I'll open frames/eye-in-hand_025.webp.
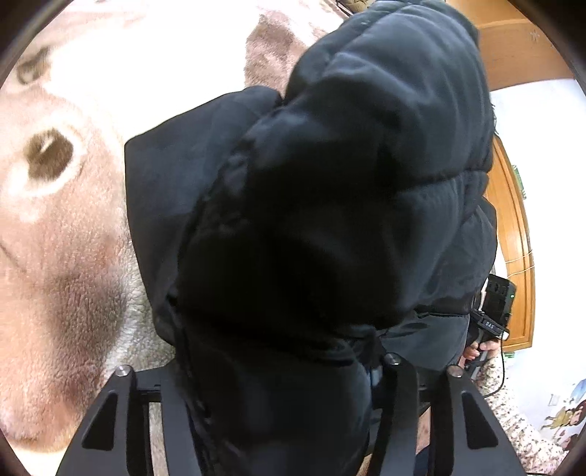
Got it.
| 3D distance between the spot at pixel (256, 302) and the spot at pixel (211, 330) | 20 mm |
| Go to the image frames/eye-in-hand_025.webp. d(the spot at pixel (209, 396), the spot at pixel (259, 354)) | 22 mm |
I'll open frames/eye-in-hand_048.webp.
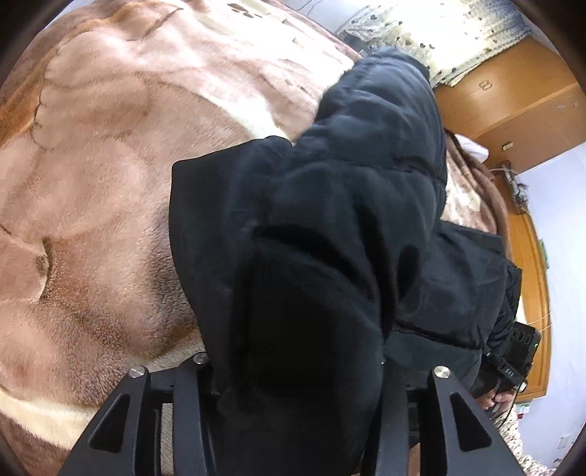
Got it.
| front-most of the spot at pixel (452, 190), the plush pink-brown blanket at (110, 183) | the plush pink-brown blanket at (110, 183) |
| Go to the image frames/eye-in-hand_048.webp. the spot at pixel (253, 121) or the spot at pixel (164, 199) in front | the spot at pixel (164, 199) |
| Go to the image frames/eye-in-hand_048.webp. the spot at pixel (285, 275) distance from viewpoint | 68 mm |
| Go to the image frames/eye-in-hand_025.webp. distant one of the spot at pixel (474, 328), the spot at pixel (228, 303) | the spot at pixel (474, 328) |
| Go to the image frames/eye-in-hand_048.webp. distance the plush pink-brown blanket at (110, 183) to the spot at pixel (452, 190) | 985 mm |
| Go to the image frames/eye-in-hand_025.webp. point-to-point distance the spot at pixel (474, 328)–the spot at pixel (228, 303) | 448 mm |
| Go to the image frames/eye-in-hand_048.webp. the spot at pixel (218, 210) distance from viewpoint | 87 mm |
